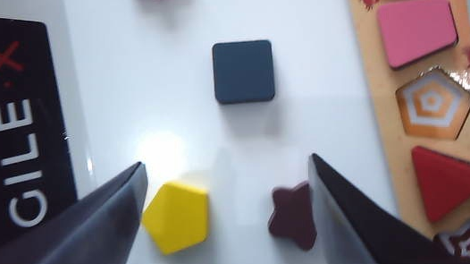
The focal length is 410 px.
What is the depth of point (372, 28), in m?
0.231
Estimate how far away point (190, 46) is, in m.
0.249
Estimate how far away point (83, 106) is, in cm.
24.7
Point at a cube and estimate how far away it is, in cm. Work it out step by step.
Pixel: (243, 72)
Opposite edges: (241, 41), (246, 103)
Size in the image = √((246 − 241)² + (103 − 41)²) = 62 px
Actual size ≈ 3.7 cm
Depth = focal length × actual size ÷ size in the image = 410 × 3.7 ÷ 62 = 24.5 cm
